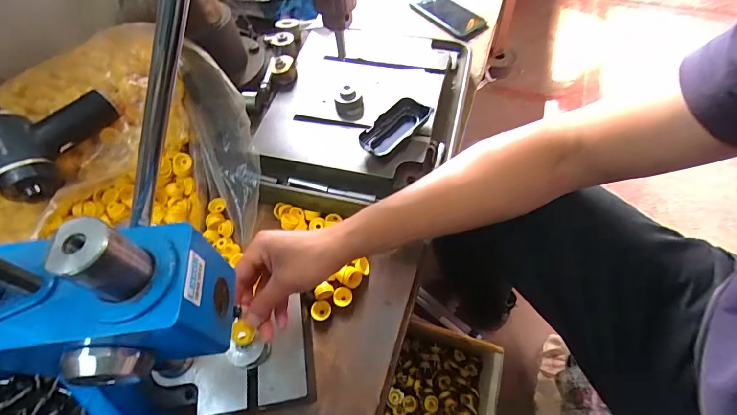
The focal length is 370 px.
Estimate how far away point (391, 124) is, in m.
0.504
